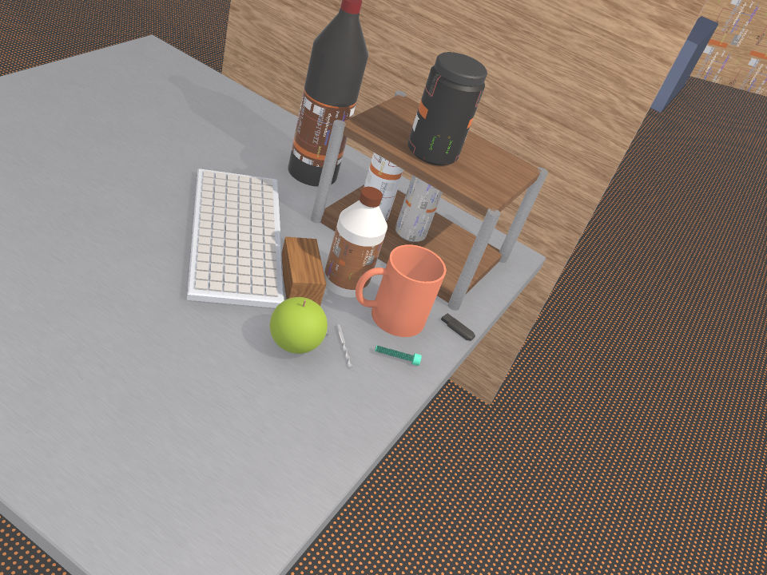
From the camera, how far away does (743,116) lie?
3.92m

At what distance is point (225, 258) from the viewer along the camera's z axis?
1.06 meters

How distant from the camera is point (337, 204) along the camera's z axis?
1236mm

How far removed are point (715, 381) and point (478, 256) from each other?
4.704 feet

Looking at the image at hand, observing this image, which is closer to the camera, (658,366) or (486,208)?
(486,208)

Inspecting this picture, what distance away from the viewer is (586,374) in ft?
6.76

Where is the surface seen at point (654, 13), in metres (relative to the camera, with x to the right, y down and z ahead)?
(0.461, -0.466, 1.273)

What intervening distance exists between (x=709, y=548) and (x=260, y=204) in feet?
4.29

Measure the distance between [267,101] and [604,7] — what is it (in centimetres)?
64.6

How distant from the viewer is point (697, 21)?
372.5 cm

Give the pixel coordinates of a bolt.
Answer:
(400, 354)

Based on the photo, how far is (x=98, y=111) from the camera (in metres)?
1.29

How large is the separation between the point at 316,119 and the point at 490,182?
313 millimetres

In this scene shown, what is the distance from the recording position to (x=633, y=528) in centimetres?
170.6

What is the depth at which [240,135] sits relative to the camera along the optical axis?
1.35 meters

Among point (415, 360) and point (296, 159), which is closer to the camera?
point (415, 360)

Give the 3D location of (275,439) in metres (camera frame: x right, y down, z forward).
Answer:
(-0.126, 0.177, 0.872)

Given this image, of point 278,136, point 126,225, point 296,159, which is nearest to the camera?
point 126,225
